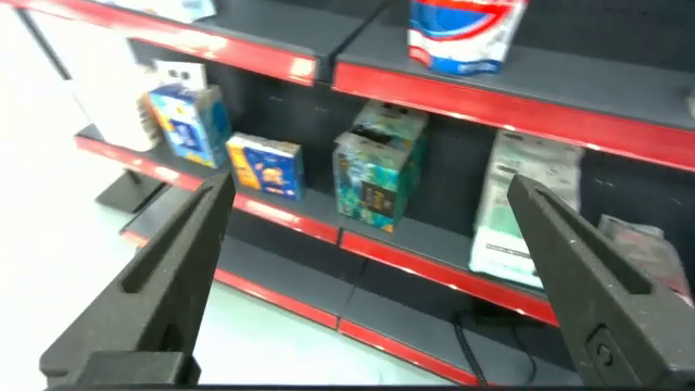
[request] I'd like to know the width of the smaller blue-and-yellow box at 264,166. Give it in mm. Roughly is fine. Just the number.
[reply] 163
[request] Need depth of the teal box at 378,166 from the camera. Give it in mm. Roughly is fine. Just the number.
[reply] 642
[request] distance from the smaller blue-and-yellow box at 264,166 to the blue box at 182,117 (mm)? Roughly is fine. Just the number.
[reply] 226
